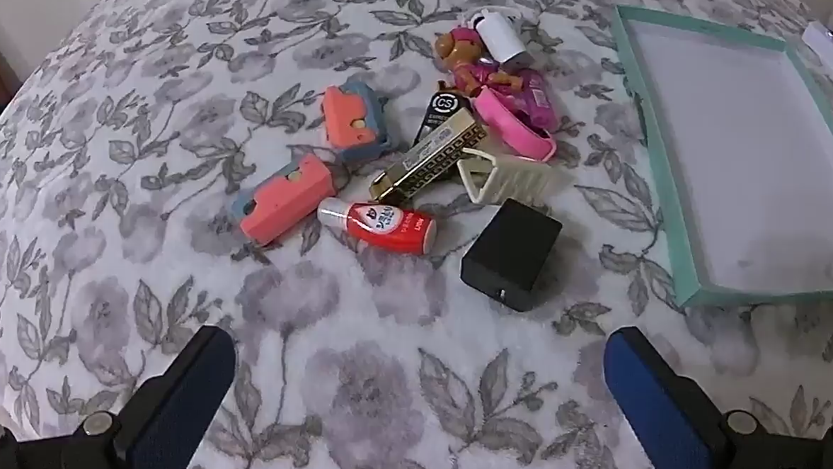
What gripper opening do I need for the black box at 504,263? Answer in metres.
0.039 m.

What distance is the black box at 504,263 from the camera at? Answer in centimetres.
22.9 cm.

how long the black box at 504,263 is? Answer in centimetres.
5.7 cm.

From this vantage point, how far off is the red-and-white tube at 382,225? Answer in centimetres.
26.1 cm.

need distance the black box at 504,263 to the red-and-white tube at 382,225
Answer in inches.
3.0 in.

